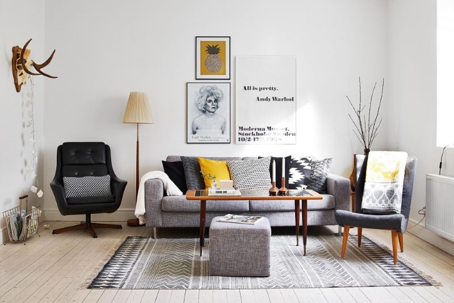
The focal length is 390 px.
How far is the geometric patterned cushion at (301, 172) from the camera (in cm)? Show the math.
Edge pixels: (301, 157), (298, 188)
Physical size ≈ 34.2 cm
Size in the image = √((301 − 298)² + (188 − 157)²) = 31 px
Distance from the camera = focal length × physical size / size in the image = 390 × 34.2 / 31 = 430.3 cm
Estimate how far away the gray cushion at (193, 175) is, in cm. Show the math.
Edge pixels: (189, 156), (196, 189)
Physical size ≈ 36.4 cm
Size in the image = √((196 − 189)² + (189 − 156)²) = 34 px
Distance from the camera = focal length × physical size / size in the image = 390 × 36.4 / 34 = 417.5 cm
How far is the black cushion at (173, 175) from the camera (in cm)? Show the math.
Edge pixels: (176, 161), (183, 194)
Physical size ≈ 36.7 cm
Size in the image = √((183 − 176)² + (194 − 161)²) = 34 px
Distance from the camera = focal length × physical size / size in the image = 390 × 36.7 / 34 = 421.0 cm
